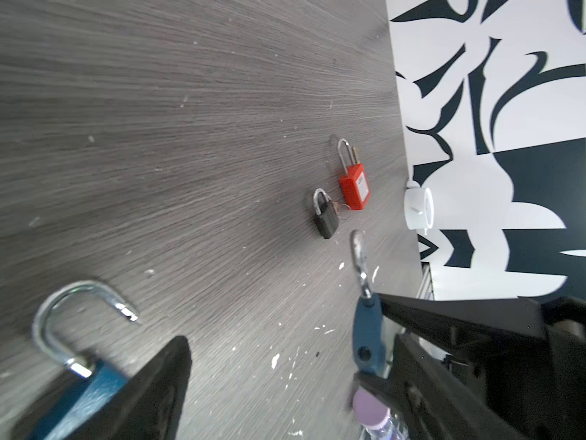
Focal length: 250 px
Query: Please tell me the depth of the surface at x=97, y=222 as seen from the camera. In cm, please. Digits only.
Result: 12.1
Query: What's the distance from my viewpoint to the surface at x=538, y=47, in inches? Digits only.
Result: 17.8
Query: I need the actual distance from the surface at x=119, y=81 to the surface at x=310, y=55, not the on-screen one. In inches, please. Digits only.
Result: 8.4
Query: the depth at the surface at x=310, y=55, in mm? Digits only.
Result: 276
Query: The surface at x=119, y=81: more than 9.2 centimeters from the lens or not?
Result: yes
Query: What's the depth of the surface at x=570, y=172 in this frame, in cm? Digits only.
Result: 47.8
